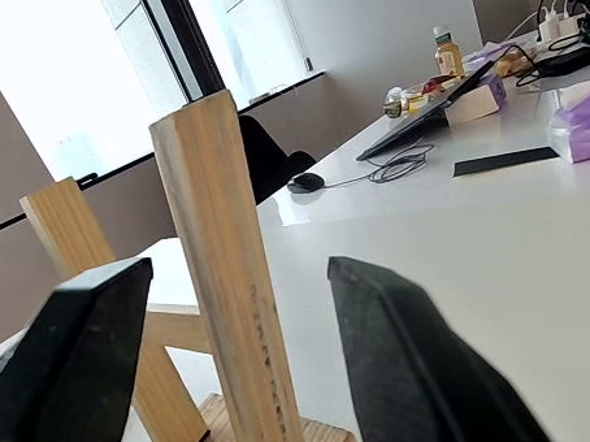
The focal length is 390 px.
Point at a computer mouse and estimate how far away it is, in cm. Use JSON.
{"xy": [306, 183], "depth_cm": 88.7}
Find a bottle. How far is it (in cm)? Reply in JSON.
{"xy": [450, 61], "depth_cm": 116.8}
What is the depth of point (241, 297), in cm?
17.2
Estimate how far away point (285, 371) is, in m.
0.20
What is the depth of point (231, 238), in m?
0.17
